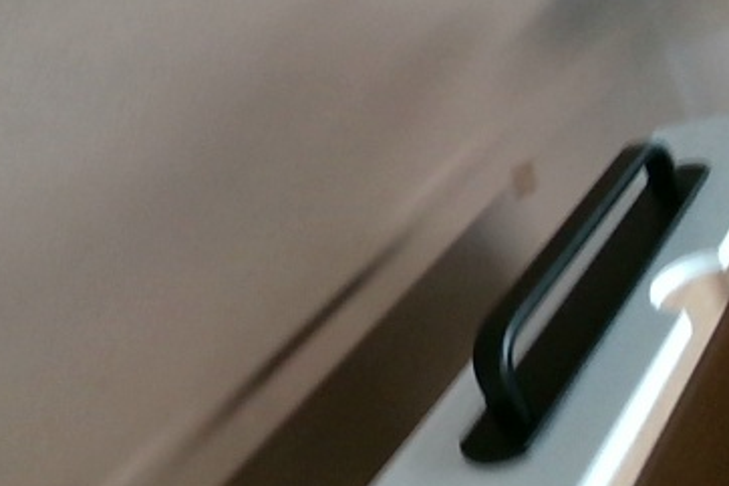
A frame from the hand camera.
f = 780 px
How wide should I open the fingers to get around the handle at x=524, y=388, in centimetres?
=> About 3.9 centimetres across.
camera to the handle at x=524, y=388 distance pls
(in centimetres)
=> About 28.8 centimetres.
